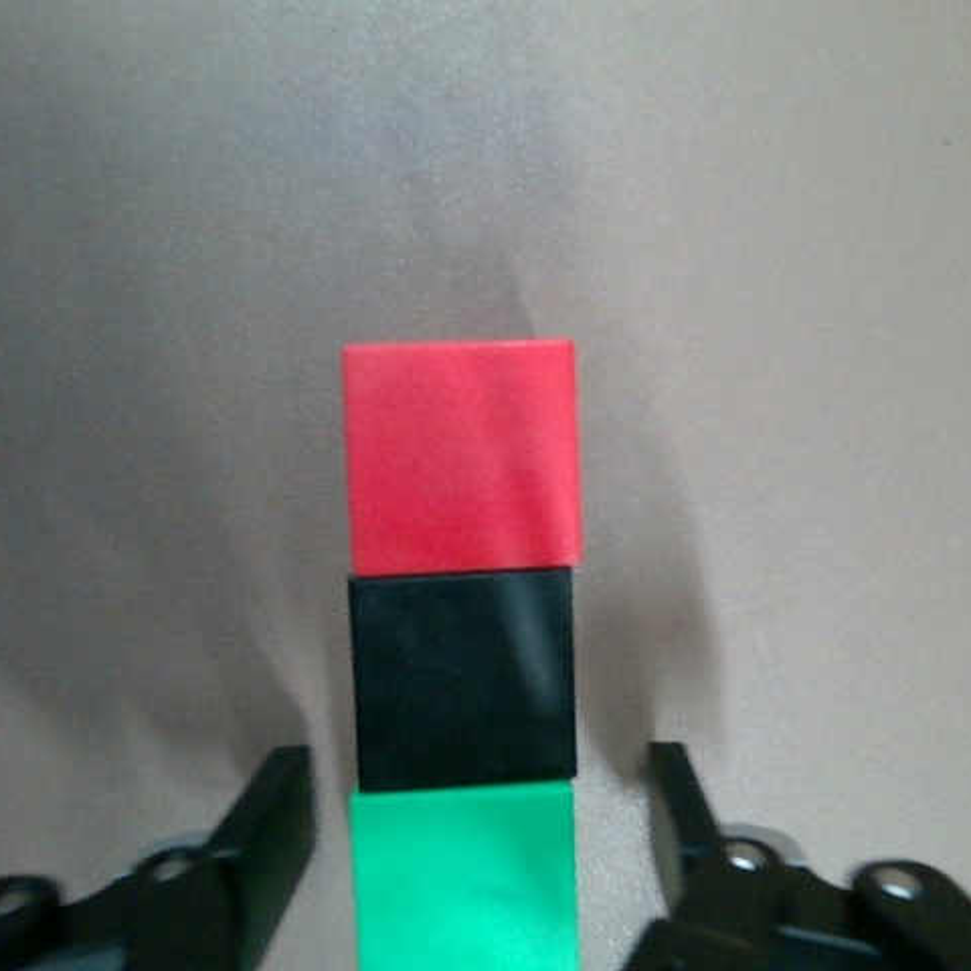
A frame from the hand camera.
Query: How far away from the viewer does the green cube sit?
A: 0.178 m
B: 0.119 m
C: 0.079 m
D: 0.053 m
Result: B
